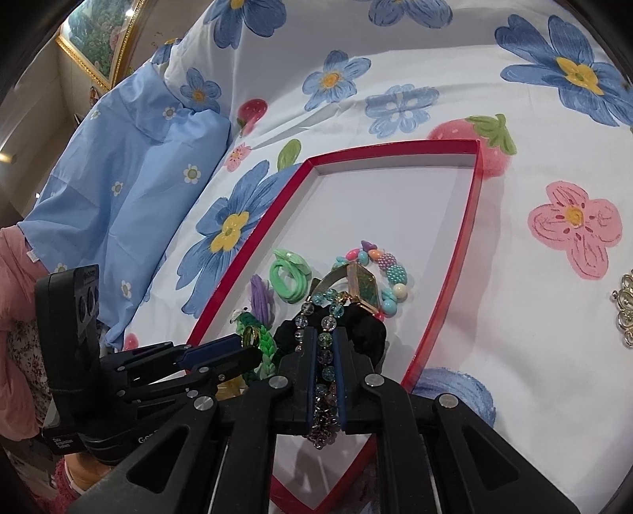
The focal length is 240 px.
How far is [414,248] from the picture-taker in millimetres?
168

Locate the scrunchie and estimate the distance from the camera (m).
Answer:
[368, 332], 0.130 m

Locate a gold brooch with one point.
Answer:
[625, 312]

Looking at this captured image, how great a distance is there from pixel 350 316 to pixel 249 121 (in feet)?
1.872

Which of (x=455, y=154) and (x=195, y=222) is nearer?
(x=455, y=154)

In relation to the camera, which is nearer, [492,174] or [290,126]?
[492,174]

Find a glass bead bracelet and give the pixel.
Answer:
(326, 356)

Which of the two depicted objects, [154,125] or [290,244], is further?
[154,125]

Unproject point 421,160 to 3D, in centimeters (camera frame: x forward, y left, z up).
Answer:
(20.2, -9.5, 10.6)

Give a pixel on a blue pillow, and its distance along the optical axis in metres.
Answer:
(119, 190), 0.512 metres

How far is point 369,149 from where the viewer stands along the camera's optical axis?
0.761 ft

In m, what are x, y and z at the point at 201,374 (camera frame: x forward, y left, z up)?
(0.131, 0.076, -0.065)

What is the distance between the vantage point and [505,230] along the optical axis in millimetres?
129

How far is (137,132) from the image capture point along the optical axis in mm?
512

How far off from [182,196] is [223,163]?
0.127m

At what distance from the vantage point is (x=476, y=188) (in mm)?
143

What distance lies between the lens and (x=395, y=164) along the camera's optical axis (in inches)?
8.81

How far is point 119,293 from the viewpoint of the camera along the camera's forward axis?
0.440m

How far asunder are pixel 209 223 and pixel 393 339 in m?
0.393

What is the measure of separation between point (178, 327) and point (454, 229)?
0.335 meters

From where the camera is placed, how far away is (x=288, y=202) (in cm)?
28.6
